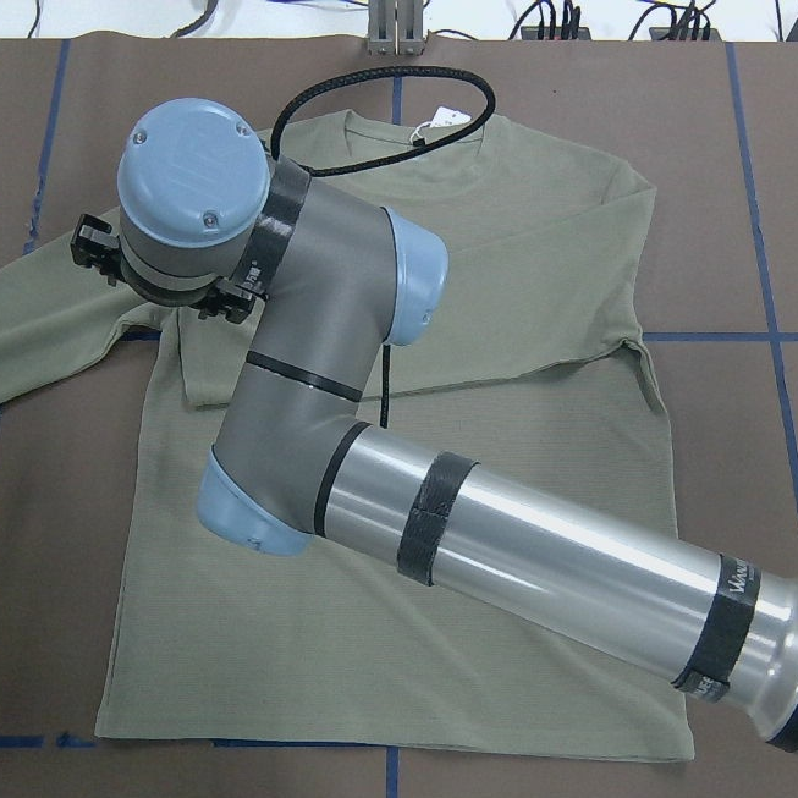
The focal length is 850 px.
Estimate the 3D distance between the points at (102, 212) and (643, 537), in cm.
73.9
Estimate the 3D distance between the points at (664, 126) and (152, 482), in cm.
70.1
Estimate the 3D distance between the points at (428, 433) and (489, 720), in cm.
28.0
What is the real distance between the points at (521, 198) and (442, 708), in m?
0.556
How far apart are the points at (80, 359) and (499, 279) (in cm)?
44.8
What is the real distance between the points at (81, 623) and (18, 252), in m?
0.417
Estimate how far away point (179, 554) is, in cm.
81.6
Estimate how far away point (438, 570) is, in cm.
48.3
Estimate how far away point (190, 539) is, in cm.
81.9
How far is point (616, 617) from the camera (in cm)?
45.0
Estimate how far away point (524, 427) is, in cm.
86.2
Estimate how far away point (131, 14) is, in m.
1.195
